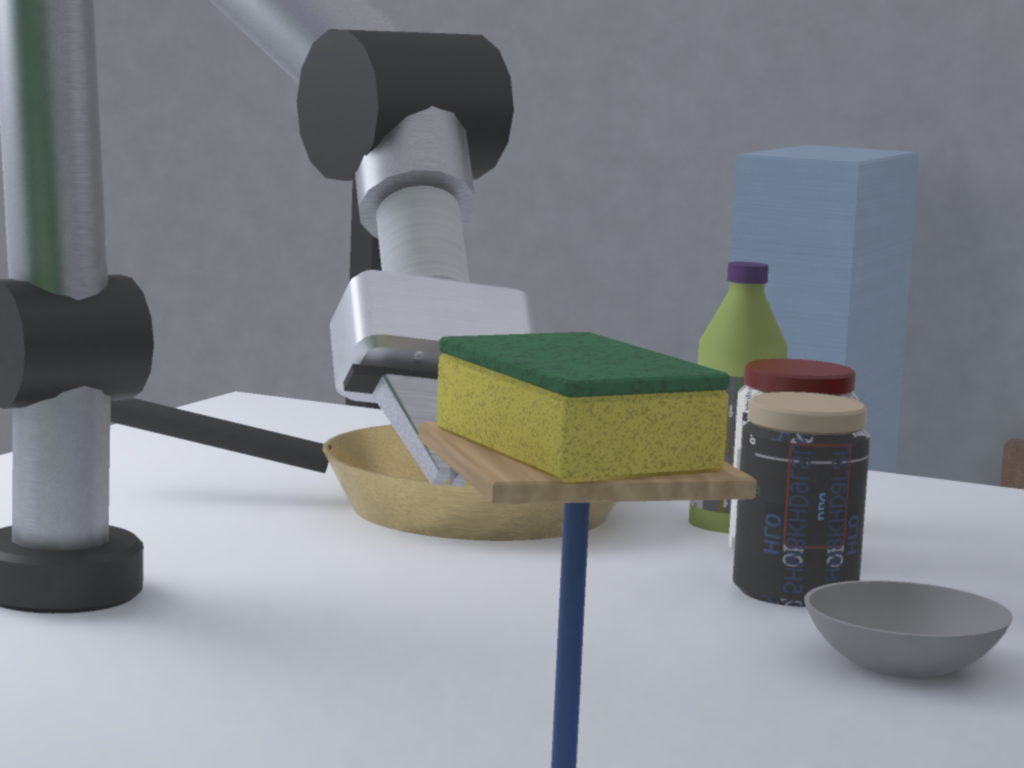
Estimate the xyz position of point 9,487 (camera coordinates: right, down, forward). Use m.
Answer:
(-0.382, 0.079, 1.649)

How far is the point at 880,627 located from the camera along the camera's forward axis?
133.1cm

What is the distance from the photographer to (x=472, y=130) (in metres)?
1.127

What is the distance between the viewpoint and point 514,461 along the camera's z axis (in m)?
0.792

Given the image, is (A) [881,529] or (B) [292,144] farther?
(B) [292,144]

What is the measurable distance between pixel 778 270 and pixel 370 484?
2.011 meters

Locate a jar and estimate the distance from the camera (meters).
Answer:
(801, 495), 1.391 meters

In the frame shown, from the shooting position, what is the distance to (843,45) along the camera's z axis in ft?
13.204

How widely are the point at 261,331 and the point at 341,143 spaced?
354.1cm

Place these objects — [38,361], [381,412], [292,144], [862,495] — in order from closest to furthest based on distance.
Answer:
1. [38,361]
2. [862,495]
3. [381,412]
4. [292,144]

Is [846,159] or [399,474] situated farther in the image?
[846,159]

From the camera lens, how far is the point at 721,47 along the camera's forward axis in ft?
13.525

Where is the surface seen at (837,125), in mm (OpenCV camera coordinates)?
(607, -482, 4050)

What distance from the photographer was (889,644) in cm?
123.5

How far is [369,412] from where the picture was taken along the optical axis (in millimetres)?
2021

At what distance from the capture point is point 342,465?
157.3 cm

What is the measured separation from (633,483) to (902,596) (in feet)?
2.011
